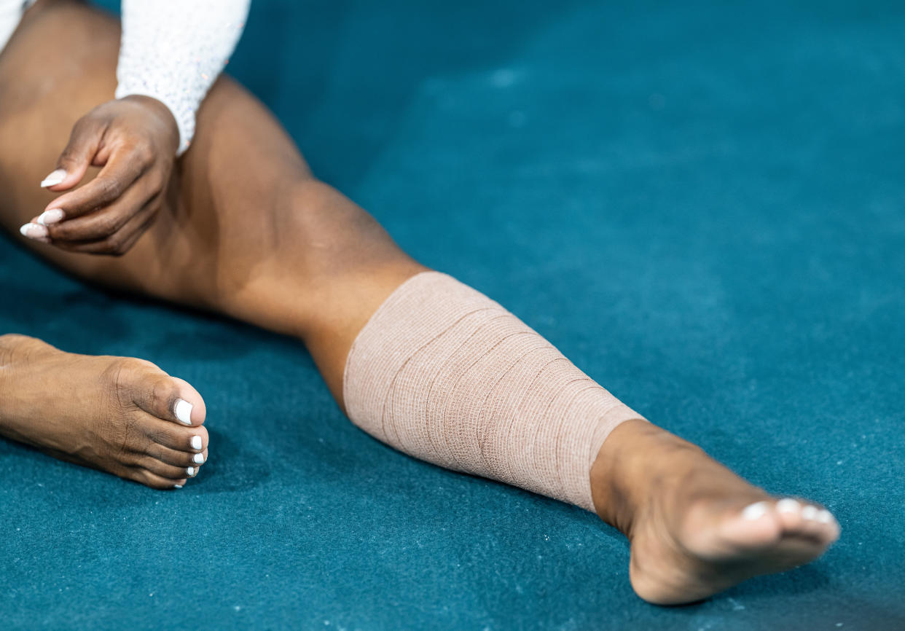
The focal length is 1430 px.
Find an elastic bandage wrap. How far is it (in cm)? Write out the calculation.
Pixel: (476, 391)
Edge pixels: (362, 331), (598, 451)
Size in pixels = √((598 - 362)² + (451 - 331)²) = 265 px
True size ≈ 21.0 cm
Depth = focal length · true size / size in pixels = 1430 · 21.0 / 265 = 113.3 cm
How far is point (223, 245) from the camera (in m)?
1.281
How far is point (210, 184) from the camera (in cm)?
128.7
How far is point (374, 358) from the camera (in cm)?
117.4
